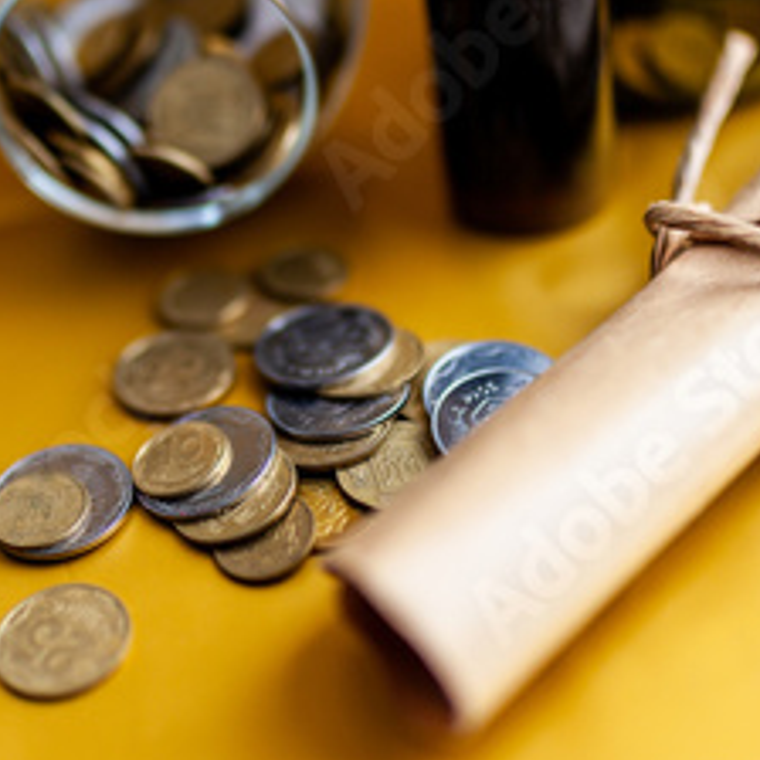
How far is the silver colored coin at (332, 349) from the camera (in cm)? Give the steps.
Edges: (257, 374), (389, 320)
Physical size ≈ 2.6 cm
Size in pixels = √((389 - 257)² + (374 - 320)²) = 143 px
Focal length ≈ 2540 px
Distance = focal length · physical size / size in pixels = 2540 · 2.6 / 143 = 46.2 cm
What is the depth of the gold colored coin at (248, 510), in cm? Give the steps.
Edges: (185, 541), (291, 459)
Physical size ≈ 2.3 cm
Size in pixels = √((291 - 185)² + (541 - 459)²) = 134 px
Distance = focal length · physical size / size in pixels = 2540 · 2.3 / 134 = 43.6 cm
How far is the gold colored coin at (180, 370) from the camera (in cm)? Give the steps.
Edges: (111, 376), (234, 376)
Physical size ≈ 2.3 cm
Size in pixels = 234 - 111 = 123 px
Distance = focal length · physical size / size in pixels = 2540 · 2.3 / 123 = 47.5 cm
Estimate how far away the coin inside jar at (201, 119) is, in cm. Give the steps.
Edges: (146, 115), (269, 114)
Physical size ≈ 2.4 cm
Size in pixels = √((269 - 146)² + (115 - 114)²) = 123 px
Distance = focal length · physical size / size in pixels = 2540 · 2.4 / 123 = 49.6 cm
